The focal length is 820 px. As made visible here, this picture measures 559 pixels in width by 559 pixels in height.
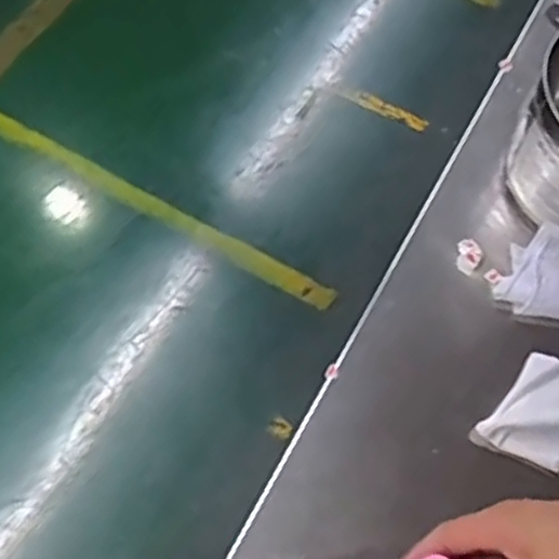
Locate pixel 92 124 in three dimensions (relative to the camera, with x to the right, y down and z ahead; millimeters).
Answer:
(-159, -132, 706)

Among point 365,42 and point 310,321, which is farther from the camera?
point 365,42

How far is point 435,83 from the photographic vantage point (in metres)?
0.686

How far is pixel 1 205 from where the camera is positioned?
625 millimetres

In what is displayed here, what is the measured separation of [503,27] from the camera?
0.703 m

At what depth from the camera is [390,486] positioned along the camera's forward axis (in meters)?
0.521

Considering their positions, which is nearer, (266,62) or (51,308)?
(51,308)

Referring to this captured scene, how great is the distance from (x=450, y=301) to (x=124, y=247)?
0.240m

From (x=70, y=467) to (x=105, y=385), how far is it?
58mm

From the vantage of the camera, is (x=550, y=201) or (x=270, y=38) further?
(x=270, y=38)

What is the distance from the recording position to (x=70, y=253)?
605 millimetres

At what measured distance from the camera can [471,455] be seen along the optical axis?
53.1 centimetres

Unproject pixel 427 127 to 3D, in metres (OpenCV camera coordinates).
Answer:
(0.124, -0.127, 0.672)

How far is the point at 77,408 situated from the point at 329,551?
0.196m

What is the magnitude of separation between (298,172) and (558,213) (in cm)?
20.5

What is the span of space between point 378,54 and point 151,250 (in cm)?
27.1

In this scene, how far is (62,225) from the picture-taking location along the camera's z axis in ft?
2.007

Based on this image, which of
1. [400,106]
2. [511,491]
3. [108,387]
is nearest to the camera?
[511,491]

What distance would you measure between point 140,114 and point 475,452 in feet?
1.285

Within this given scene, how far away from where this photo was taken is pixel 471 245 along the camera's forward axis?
0.589 meters

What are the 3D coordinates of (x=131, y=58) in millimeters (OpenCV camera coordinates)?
(-126, -189, 704)

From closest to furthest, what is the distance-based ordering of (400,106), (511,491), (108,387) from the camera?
(511,491) < (108,387) < (400,106)

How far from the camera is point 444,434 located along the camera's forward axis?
53.6cm
